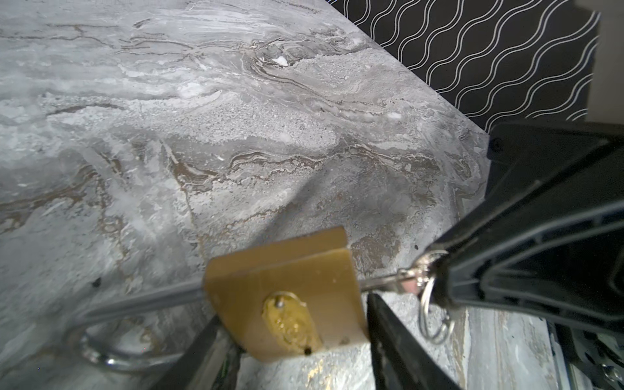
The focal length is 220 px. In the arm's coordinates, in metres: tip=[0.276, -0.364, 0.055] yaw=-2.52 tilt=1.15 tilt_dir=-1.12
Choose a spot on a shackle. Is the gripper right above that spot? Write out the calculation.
Shackle: pixel (111, 354)
Spot straight below the gripper: (304, 308)
Offset right in the picture ≈ -0.075 m
Offset up in the picture ≈ -0.014 m
Picture right, in the arm's axes = (cos(yaw), sin(yaw)) = (cos(-2.52), sin(-2.52)) = (-0.813, -0.582)
Picture up, in the arm's axes = (-sin(yaw), cos(yaw)) = (0.582, -0.813)
Move = offset right × picture right + offset up × picture up = -0.075 × (-0.813, -0.582) + (-0.014) × (0.582, -0.813) = (0.053, 0.055) m
Goal = tip + move = (0.276, -0.364) + (0.053, 0.055) = (0.329, -0.309) m
Length of the move = √(0.053² + 0.055²) = 0.076 m
Lined up (within 0.02 m)? 0.076 ≥ 0.02, so no
